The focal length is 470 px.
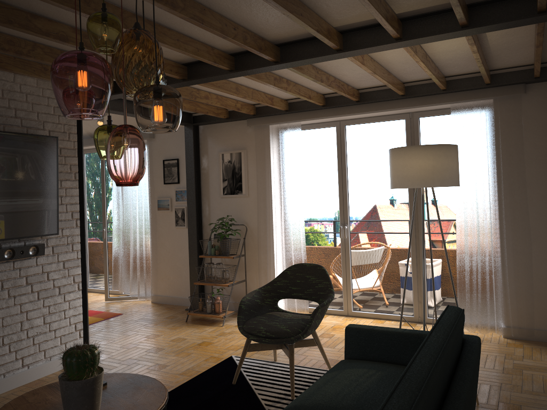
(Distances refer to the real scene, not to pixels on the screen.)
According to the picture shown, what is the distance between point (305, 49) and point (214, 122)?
108 inches

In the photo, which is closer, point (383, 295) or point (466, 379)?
point (466, 379)

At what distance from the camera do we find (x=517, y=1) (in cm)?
268

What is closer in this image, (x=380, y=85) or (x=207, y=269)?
(x=380, y=85)

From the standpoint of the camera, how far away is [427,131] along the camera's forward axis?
5.01 meters

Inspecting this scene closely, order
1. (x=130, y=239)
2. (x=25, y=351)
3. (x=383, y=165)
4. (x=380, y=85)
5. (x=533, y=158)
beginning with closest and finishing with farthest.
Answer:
1. (x=25, y=351)
2. (x=533, y=158)
3. (x=380, y=85)
4. (x=383, y=165)
5. (x=130, y=239)

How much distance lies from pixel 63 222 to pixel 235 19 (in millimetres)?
2459

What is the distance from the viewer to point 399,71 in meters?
4.29

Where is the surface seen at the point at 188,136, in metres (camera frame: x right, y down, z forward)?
(-1.08, -0.61, 6.02)

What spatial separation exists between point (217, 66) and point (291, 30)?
0.65 metres

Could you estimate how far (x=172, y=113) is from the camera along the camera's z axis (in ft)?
6.05

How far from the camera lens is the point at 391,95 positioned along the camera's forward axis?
4.84 metres

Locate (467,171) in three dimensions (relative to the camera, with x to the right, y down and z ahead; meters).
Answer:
(1.86, -0.13, 4.54)

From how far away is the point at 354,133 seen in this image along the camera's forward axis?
5.39 meters

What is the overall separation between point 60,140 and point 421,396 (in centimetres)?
368

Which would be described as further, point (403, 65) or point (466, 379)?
point (403, 65)

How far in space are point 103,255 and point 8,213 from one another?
3.14 metres

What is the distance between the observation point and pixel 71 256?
421 cm

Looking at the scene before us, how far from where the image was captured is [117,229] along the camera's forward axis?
6667mm

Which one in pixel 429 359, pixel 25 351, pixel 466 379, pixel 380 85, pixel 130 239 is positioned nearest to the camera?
pixel 429 359

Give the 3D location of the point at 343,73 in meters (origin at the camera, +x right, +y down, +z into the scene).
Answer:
(0.63, -1.01, 4.29)

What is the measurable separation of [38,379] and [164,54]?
280cm

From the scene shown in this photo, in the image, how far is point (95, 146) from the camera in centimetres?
195
